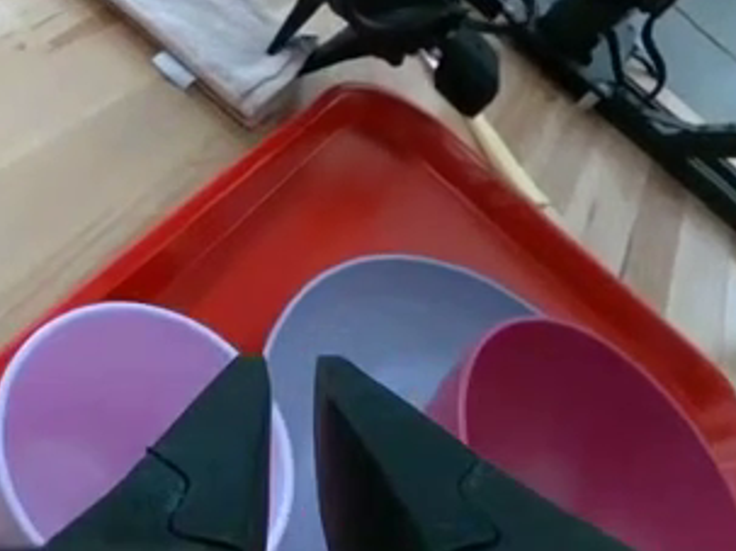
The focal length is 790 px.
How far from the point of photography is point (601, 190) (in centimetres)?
68.1

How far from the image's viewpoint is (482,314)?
440 mm

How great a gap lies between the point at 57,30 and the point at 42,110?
0.067m

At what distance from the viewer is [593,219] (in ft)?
2.101

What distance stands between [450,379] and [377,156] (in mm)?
235

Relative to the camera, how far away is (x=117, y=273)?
316mm

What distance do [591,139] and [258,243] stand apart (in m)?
0.421

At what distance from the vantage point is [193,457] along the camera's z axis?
0.073 metres

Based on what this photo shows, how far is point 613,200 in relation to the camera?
0.680 meters

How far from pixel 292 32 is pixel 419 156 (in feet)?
0.394

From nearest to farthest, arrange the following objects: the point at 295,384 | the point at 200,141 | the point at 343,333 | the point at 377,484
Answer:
the point at 377,484, the point at 295,384, the point at 343,333, the point at 200,141

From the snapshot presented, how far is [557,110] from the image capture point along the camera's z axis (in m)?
0.724

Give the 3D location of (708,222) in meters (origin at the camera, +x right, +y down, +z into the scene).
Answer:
(0.299, -0.049, 0.769)

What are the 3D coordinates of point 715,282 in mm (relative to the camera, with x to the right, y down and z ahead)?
(277, 5, 699)

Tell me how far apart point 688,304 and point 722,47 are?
3.726m

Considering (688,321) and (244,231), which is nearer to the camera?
(244,231)

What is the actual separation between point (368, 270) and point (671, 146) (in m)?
0.484

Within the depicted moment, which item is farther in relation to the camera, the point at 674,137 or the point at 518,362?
the point at 674,137

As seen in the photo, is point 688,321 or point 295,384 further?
point 688,321

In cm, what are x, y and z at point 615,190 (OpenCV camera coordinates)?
(20.0, -7.1, 69.6)

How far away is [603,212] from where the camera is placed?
2.163 ft

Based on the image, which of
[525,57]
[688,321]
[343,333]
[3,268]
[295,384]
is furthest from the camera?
[525,57]

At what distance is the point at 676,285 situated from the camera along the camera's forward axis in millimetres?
656
